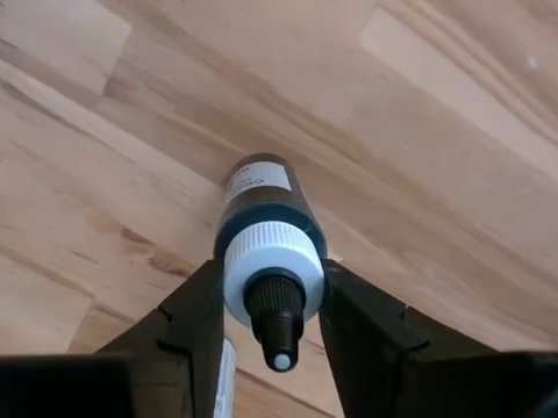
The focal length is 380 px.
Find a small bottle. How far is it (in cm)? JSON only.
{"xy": [271, 244], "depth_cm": 10.0}
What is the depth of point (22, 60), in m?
0.17
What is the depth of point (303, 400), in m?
0.23
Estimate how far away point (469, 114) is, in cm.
17.4
